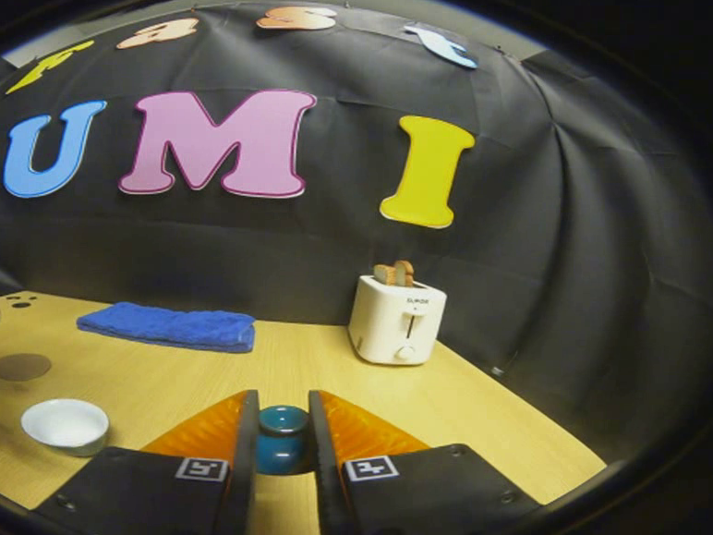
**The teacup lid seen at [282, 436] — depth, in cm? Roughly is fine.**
11 cm

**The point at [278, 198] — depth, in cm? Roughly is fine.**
57 cm

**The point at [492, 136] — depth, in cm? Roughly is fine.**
63 cm

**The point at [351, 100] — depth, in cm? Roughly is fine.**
57 cm

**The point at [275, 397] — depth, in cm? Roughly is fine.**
33 cm

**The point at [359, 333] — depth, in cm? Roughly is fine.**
53 cm

